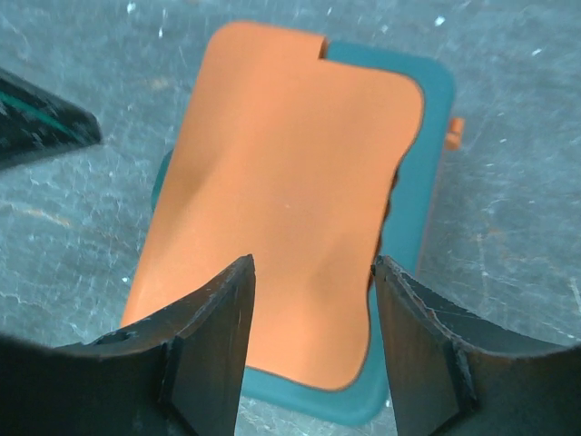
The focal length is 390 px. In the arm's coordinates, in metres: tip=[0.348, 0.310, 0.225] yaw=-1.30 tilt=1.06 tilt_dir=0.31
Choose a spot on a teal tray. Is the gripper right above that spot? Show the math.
Teal tray: at (348, 406)
Where the gripper would land: (322, 270)
Offset right in the image ≈ 0.013 m
Offset up in the image ≈ -0.069 m
Image right, in the arm's axes = (cos(yaw), sin(yaw)) = (cos(-1.30), sin(-1.30)) = (0.267, -0.964)
Image up, in the arm's axes = (-sin(yaw), cos(yaw)) = (0.964, 0.267)
Move = offset right · image right + offset up · image up = 0.013 · (0.267, -0.964) + (-0.069) · (0.964, 0.267) = (-0.063, -0.031) m
New position = tip + move = (0.348, 0.310) + (-0.063, -0.031) = (0.285, 0.279) m
Length of the move = √((-0.063)² + (-0.031)²) = 0.070 m
Lined up (within 0.02 m)? 0.070 ≥ 0.02, so no
